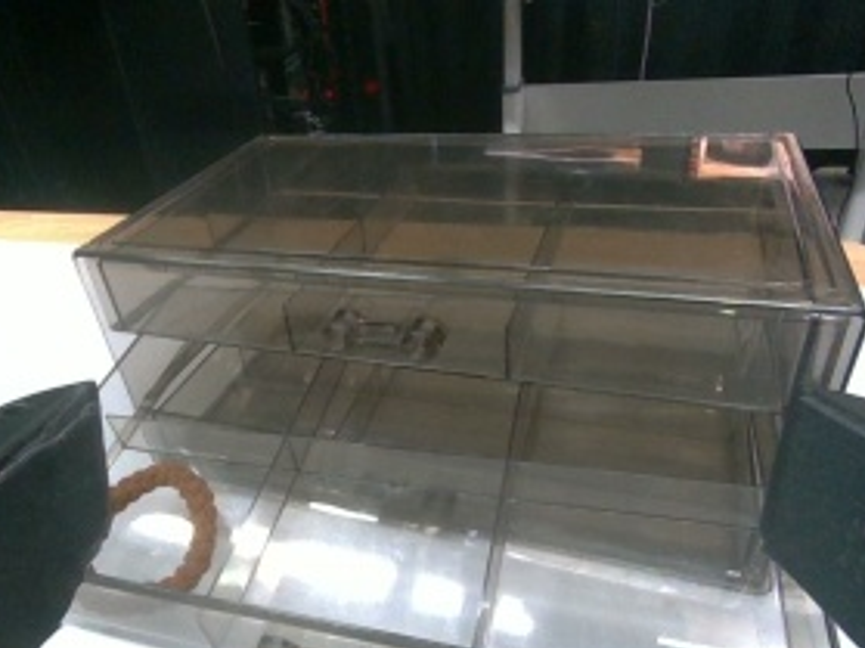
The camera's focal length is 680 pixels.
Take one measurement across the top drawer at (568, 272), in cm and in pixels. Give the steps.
Physical span ≈ 22.9 cm
Opposite edges: (85, 272), (851, 272)
Apparent span = 851 - 85 = 766 px
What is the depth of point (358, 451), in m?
0.235
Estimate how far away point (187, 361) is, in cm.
24.5
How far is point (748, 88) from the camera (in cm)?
138.4
